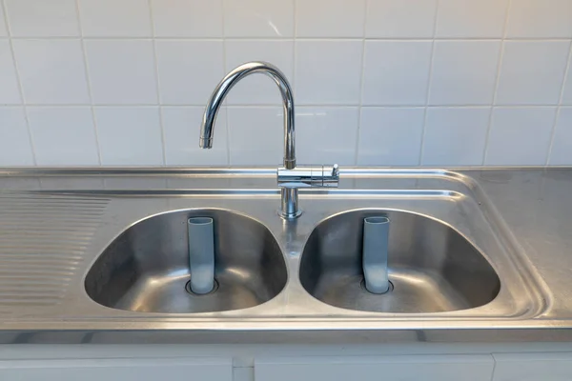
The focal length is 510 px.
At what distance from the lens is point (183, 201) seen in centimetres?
109

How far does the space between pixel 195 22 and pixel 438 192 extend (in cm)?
63

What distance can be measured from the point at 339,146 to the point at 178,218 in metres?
0.39

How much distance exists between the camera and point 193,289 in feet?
3.43

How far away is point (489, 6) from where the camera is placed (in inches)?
41.1

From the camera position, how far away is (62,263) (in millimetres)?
879

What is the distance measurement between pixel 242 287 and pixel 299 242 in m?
0.19

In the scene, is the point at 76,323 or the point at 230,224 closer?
the point at 76,323

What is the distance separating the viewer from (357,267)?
1.07m

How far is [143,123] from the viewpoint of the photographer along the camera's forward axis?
114cm

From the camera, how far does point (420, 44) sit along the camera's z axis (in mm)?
1076

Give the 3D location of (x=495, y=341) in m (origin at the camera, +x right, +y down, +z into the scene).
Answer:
(0.29, 0.21, 0.71)

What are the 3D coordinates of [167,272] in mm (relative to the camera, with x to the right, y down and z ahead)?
(-249, 173, 1074)

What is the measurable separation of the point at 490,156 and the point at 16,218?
40.8 inches

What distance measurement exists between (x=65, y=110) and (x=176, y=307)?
0.50 m

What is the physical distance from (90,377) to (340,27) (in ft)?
2.60

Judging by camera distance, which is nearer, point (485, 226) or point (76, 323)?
point (76, 323)

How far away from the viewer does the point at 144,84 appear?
110cm

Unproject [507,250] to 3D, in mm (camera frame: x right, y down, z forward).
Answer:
(390, 105, 899)

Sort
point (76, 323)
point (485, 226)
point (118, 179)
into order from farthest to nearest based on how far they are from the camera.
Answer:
point (118, 179) > point (485, 226) > point (76, 323)

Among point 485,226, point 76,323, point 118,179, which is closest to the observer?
point 76,323

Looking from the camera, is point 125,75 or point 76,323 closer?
point 76,323

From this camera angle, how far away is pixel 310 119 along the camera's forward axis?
1138 millimetres
